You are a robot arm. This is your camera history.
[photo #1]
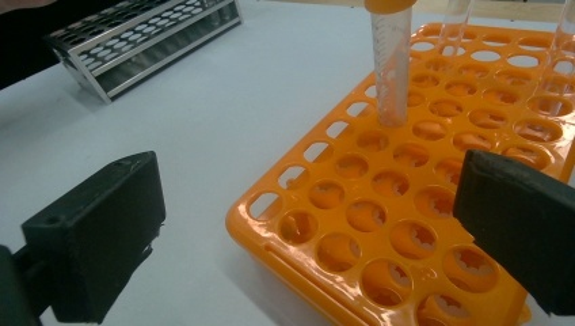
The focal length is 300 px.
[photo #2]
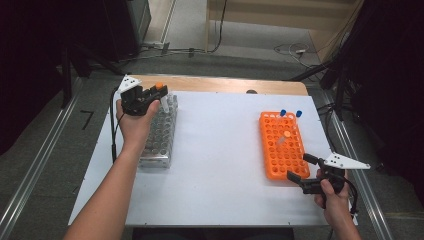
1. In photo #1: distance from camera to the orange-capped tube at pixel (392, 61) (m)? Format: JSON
{"result_m": 0.139}
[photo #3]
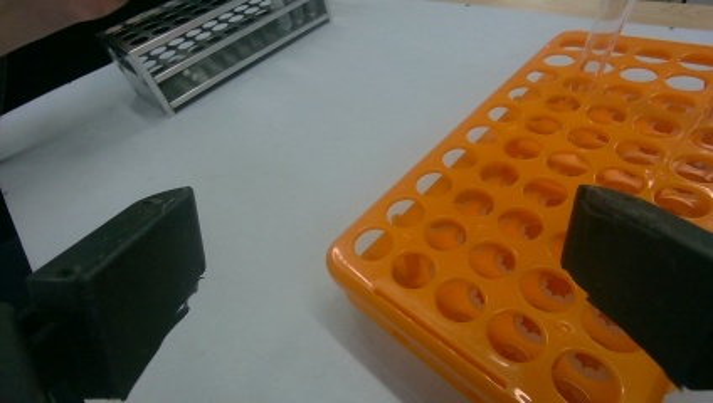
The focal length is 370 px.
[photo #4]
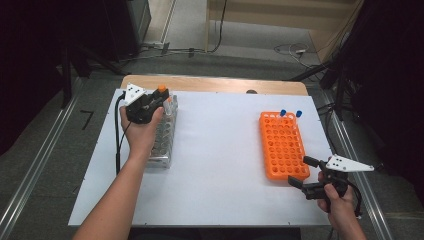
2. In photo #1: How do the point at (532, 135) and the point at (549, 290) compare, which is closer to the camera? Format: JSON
{"result": "point at (549, 290)"}
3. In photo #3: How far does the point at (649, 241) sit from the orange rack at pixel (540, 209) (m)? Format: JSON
{"result_m": 0.097}
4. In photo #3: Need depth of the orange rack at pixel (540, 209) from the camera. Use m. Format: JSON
{"result_m": 0.157}
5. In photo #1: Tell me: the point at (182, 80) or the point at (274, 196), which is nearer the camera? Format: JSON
{"result": "point at (274, 196)"}
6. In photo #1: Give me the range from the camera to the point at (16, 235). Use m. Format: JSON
{"result_m": 0.243}
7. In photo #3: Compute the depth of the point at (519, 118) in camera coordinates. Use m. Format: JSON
{"result_m": 0.203}
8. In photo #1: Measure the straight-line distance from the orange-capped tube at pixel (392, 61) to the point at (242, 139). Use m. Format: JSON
{"result_m": 0.163}
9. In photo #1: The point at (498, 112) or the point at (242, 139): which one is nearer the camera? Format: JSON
{"result": "point at (498, 112)"}
